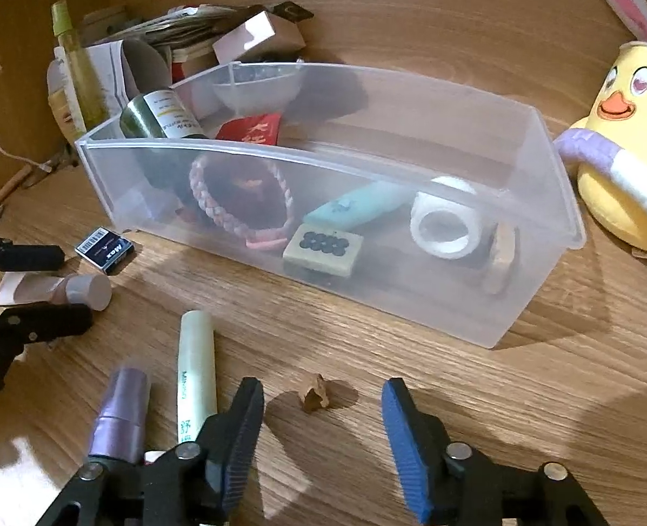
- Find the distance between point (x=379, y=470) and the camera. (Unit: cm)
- approximately 10.4 cm
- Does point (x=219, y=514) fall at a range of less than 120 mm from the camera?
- yes
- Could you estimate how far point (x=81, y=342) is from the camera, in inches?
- approximately 5.8 in
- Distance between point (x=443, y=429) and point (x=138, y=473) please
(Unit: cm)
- approximately 8.7 cm
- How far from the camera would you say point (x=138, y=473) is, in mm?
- approximately 60 mm
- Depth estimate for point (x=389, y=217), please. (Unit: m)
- approximately 0.115 m
